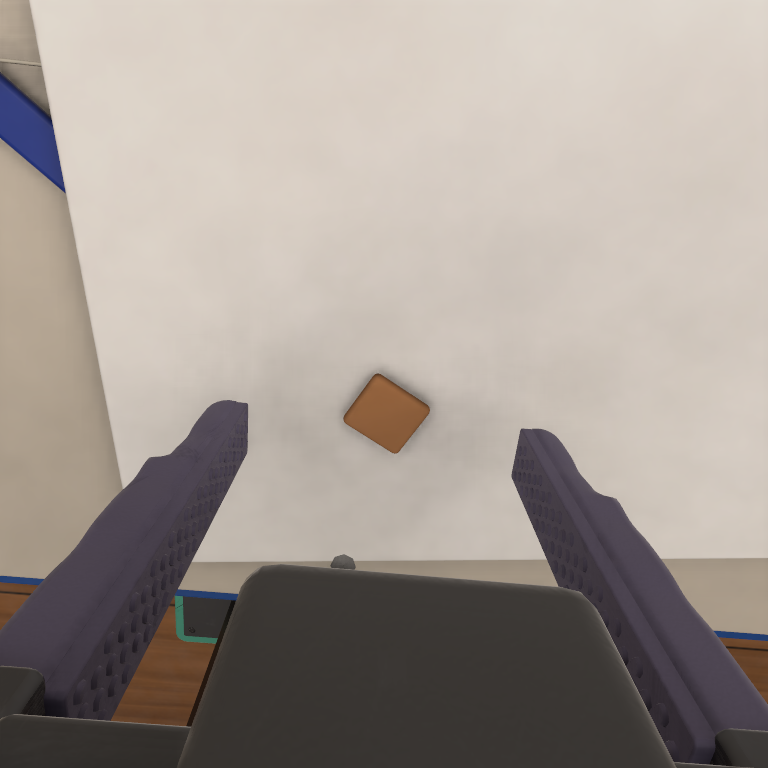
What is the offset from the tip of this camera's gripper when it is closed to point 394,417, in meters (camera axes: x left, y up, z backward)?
(-0.004, 0.005, -0.026)

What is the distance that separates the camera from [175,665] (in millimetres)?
1220

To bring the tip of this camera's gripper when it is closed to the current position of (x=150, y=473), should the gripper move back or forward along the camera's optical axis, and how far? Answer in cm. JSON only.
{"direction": "back", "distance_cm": 4.8}

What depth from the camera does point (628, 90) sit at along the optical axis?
0.164 meters

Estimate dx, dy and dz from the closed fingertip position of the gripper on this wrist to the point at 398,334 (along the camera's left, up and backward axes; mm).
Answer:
(-5, 34, -21)

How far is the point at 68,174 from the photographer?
0.561 feet

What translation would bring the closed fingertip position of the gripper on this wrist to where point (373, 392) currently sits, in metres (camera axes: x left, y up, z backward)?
(0.003, 0.014, -0.023)

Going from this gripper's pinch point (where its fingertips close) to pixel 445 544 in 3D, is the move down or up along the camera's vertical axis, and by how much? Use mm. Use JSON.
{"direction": "down", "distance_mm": 46}

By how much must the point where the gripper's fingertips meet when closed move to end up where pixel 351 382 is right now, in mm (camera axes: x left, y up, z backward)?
(11, 18, -27)

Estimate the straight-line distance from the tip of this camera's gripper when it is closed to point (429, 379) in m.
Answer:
0.036

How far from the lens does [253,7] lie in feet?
0.512

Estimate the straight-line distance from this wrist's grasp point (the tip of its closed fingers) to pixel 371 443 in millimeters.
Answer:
36

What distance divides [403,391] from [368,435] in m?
0.020

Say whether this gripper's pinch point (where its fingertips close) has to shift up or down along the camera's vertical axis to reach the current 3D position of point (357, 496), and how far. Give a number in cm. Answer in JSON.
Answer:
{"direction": "down", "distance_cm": 2.6}

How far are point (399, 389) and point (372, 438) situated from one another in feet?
0.068

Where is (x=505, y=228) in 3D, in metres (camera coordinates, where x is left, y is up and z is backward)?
(-0.039, 0.050, -0.177)

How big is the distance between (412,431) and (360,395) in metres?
0.023

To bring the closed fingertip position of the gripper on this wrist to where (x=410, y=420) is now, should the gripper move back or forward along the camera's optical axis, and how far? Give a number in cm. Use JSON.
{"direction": "forward", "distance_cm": 2.7}

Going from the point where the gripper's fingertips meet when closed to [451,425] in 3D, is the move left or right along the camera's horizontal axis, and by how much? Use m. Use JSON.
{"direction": "right", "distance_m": 0.025}

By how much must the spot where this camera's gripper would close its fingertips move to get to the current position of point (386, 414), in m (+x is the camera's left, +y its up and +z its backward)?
(-0.001, 0.006, -0.026)
